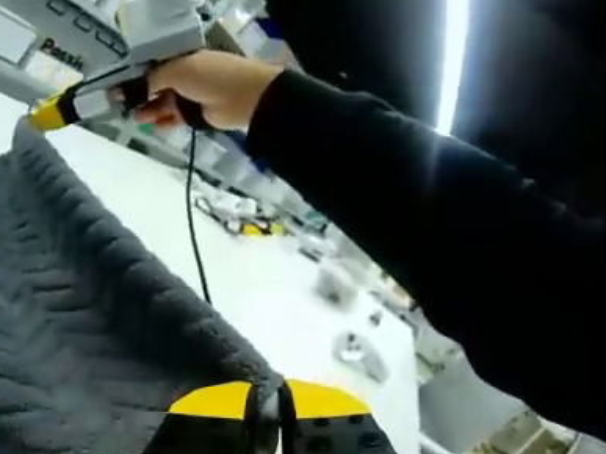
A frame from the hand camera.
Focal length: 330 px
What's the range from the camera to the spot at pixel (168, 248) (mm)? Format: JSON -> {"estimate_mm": 507}
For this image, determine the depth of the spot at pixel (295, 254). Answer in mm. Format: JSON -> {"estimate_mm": 1318}
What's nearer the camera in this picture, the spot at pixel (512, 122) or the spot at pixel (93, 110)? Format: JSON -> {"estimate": "spot at pixel (93, 110)"}
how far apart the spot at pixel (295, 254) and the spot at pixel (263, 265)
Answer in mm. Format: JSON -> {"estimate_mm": 493}
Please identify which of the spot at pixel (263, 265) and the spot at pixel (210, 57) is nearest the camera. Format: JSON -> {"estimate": "spot at pixel (210, 57)"}
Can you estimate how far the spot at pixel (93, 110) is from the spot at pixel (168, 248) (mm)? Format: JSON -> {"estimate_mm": 308}
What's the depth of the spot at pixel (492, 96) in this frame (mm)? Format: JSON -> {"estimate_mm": 2786}
